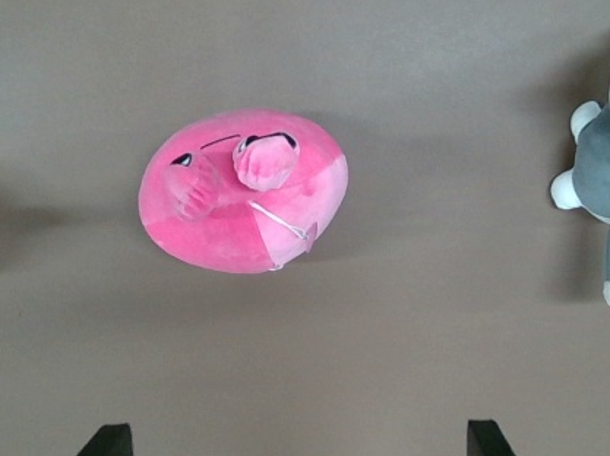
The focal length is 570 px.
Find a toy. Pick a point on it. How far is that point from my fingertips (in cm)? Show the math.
Where the fingertips would meet: pixel (301, 431), depth ≈ 16.4 cm
Toy: pixel (242, 190), depth ≈ 44.4 cm
Forward = object depth - fingertip depth = 44.4 - 16.4 = 28.0 cm
Right of the fingertips ≈ -6.5 cm
Down from the fingertips ≈ -8.7 cm
Straight-line distance = √(forward² + right² + down²) = √(28.0² + (-6.5)² + (-8.7)²) = 30.0 cm
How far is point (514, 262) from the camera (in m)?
0.61
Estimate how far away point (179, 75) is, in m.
0.57
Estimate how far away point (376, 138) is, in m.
0.59
